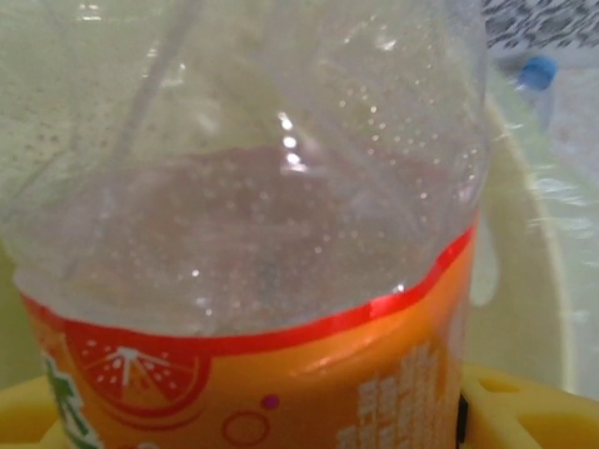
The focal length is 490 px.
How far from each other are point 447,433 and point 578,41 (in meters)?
0.549

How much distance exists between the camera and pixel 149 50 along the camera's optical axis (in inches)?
7.62

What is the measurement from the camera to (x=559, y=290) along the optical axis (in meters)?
0.133

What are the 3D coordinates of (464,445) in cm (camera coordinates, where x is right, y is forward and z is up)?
(2.5, 7.7, -3.4)

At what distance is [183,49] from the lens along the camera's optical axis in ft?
0.645

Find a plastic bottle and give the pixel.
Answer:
[238,374]

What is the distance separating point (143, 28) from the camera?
193mm

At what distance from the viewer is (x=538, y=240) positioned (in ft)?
0.455

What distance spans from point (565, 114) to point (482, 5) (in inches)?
6.68

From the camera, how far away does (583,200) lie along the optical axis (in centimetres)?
14.2

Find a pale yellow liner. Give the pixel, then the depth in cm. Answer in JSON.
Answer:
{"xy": [532, 273], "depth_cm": 13.9}

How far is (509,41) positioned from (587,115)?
0.125m

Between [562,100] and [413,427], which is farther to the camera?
[562,100]

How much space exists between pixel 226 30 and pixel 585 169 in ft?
1.461

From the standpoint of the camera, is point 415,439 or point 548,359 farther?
point 548,359

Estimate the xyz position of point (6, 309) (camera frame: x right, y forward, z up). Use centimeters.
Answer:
(-17.5, 29.1, -5.1)

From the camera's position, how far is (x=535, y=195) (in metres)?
0.141

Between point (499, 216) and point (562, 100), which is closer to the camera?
point (499, 216)

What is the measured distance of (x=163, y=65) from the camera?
0.638 feet
